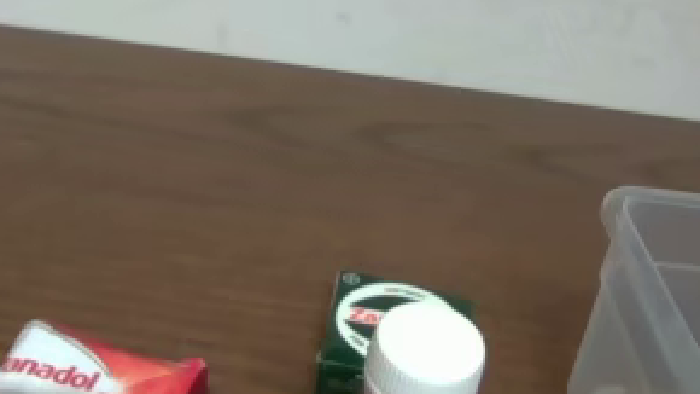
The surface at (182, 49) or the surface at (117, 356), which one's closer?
surface at (117, 356)
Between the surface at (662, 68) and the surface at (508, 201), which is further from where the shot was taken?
surface at (662, 68)
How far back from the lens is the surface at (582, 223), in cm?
47.5
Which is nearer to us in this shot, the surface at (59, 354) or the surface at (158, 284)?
surface at (59, 354)
